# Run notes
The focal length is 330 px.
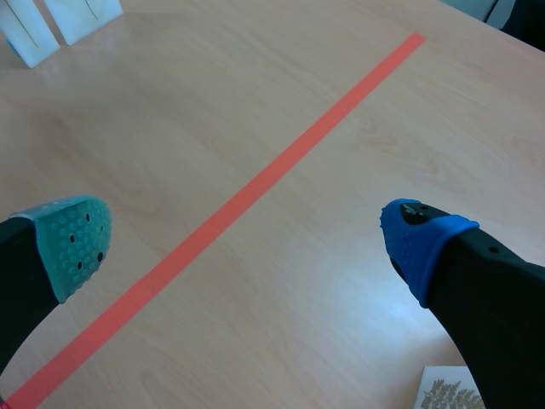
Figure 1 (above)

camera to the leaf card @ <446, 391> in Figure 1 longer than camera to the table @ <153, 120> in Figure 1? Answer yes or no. No
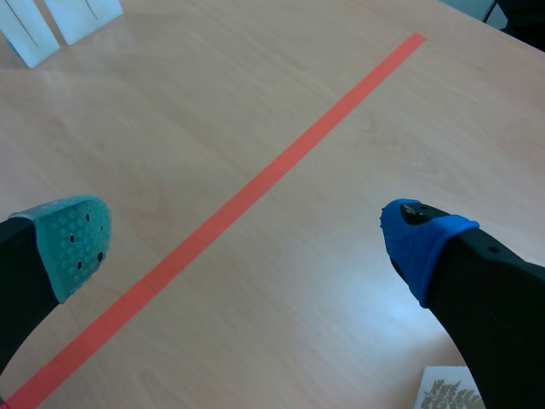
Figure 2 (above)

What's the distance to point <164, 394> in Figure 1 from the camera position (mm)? 256 millimeters
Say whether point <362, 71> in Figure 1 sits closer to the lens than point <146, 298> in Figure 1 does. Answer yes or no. No
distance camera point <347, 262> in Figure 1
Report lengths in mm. 312 millimeters
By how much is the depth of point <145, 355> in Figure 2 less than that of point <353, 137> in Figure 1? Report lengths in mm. 109 millimeters
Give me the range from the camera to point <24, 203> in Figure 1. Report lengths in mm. 322 millimeters
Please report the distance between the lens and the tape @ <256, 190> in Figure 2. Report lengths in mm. 341 millimeters
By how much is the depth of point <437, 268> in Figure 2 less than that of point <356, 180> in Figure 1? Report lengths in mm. 263 millimeters
